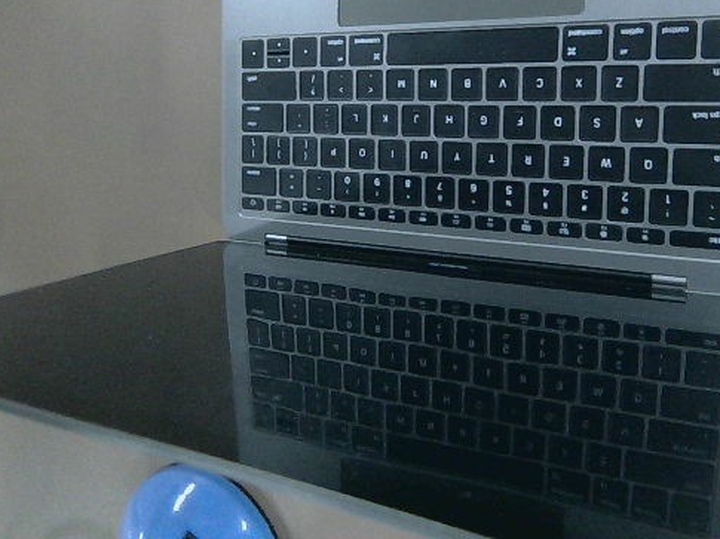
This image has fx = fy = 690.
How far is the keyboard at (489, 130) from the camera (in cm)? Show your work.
Physical size ≈ 10.4 cm
Edge pixels: (484, 238), (494, 29)
Size in pixels = √((494 − 484)² + (238 − 29)²) = 209 px
Depth = focal length × physical size ÷ size in pixels = 690 × 10.4 ÷ 209 = 34.3 cm
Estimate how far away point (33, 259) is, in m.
0.512
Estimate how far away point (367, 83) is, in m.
0.370
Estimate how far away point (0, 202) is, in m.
0.525
